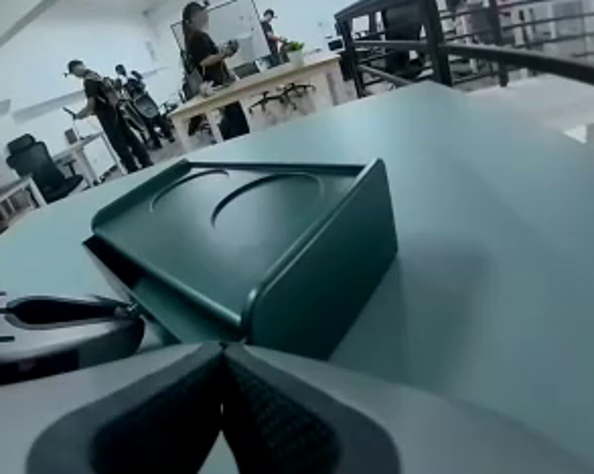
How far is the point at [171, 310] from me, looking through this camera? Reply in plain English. Estimated at 17.3 cm.
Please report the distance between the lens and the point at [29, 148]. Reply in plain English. About 241.6 cm.
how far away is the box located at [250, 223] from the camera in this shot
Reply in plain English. About 18.8 cm from the camera.
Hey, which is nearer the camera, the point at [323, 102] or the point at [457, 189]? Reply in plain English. That's the point at [457, 189].
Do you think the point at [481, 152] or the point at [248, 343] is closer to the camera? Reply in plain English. The point at [248, 343] is in front.
